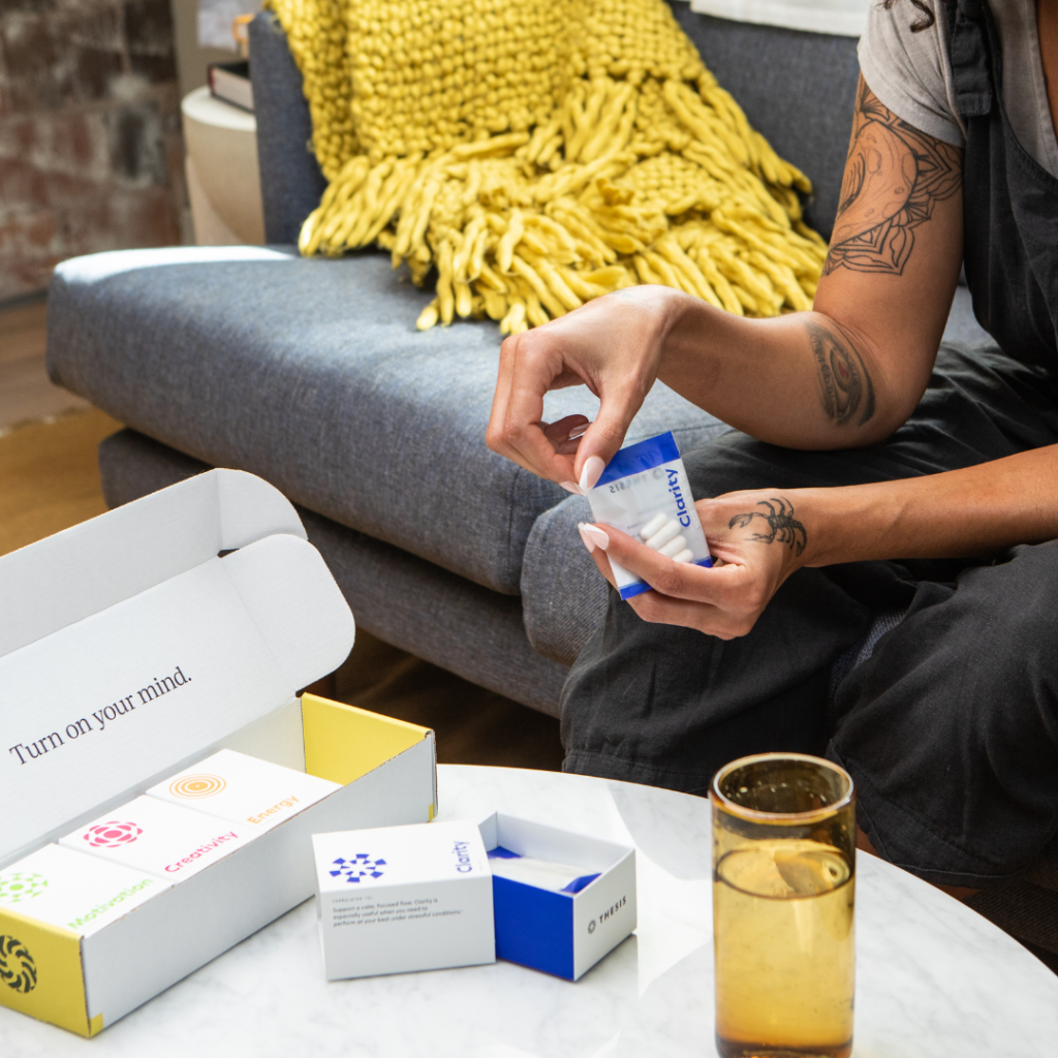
At what distance from the camera does the open blue box at column 560, row 913 appear?
A) 1.71 metres B) 2.46 metres C) 1.18 metres
-> C
At what distance from the camera does the small white supplement box at column 403, row 898 appear?
A) 0.63 metres B) 2.27 metres C) 1.20 metres
-> C
At what distance from the camera does the sofa cushion at column 317, row 390 appear?
A) 2.14 metres B) 1.17 metres
-> A
At what distance from the camera does point column 185, row 291 appear?
A) 2.41 metres B) 4.18 metres
-> A
At what distance from the camera does the blue and white packet at column 647, row 498 appear?
A) 0.82 metres B) 1.34 metres
-> B
